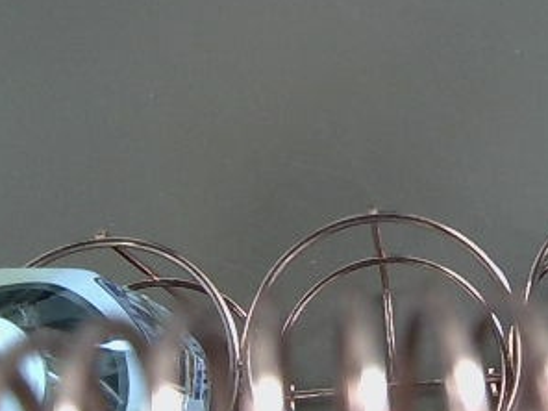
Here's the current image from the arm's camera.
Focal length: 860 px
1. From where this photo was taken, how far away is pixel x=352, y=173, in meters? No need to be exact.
0.40 m
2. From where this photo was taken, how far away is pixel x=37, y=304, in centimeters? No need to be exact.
22 cm
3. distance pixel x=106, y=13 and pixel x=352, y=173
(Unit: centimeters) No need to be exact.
15 cm
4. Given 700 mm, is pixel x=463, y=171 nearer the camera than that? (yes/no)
yes
